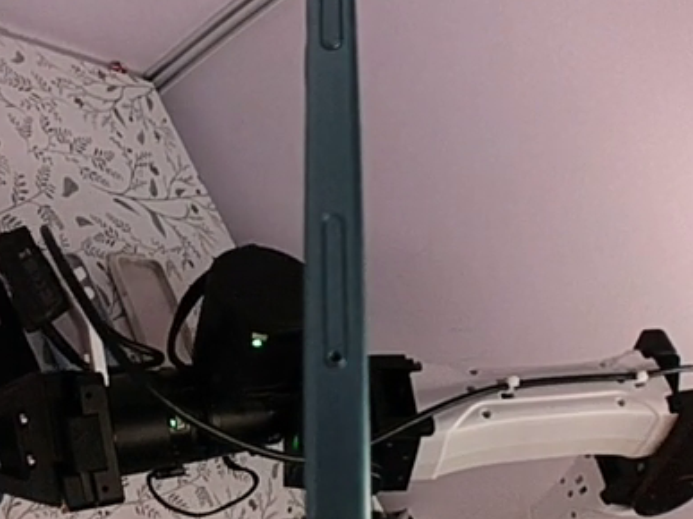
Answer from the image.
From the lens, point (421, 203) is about 782 mm away.
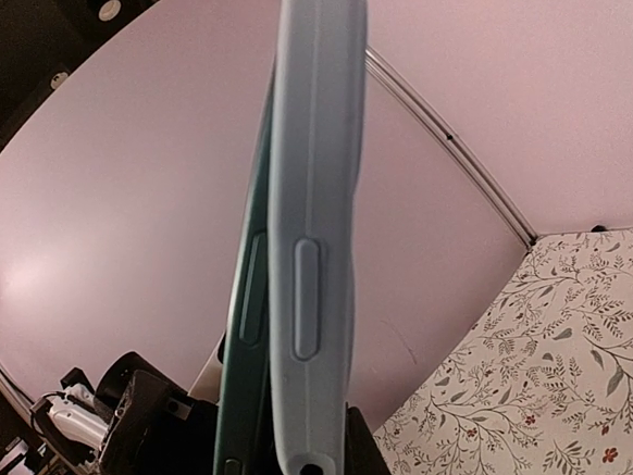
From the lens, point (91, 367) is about 602 mm away.
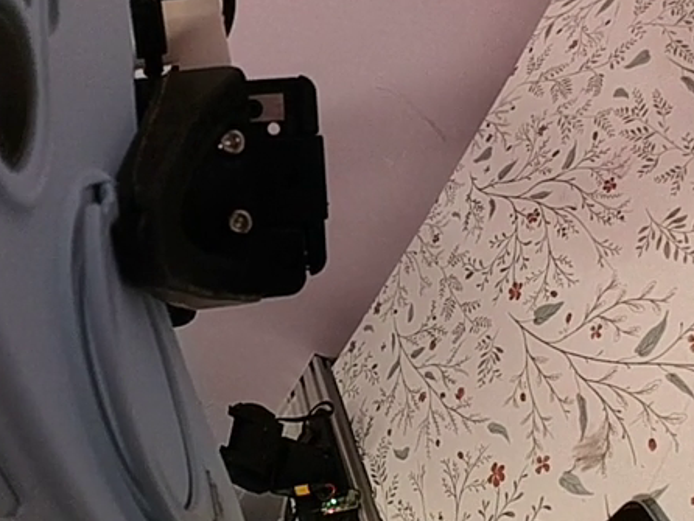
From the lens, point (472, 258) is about 545 mm away.
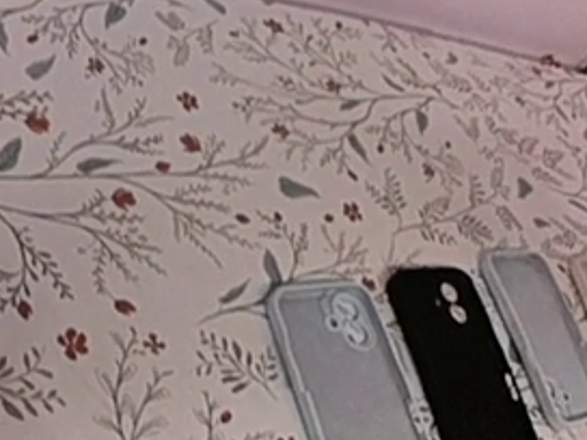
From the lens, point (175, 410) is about 379 mm away.
